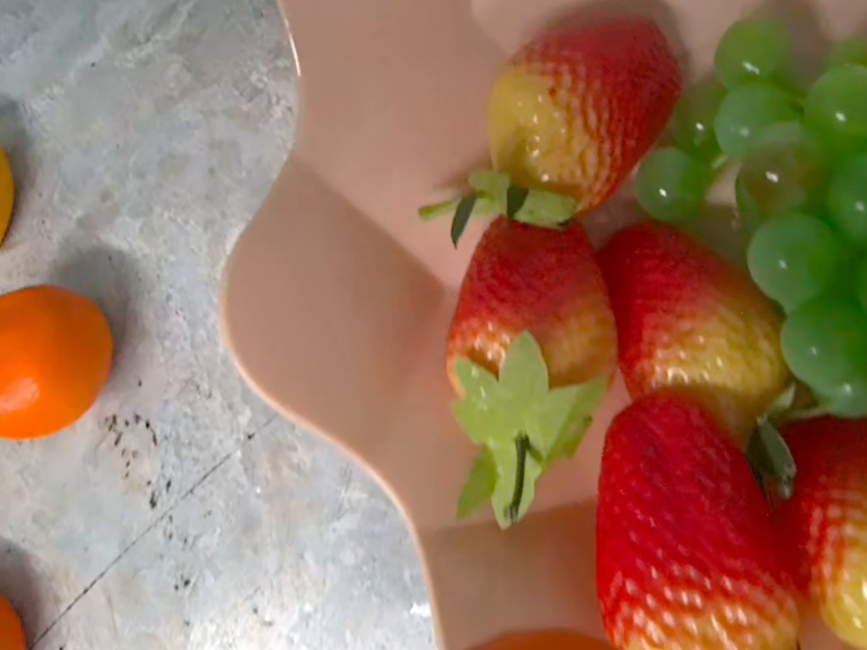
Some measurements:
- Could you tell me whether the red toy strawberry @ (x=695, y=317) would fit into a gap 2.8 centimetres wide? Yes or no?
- no
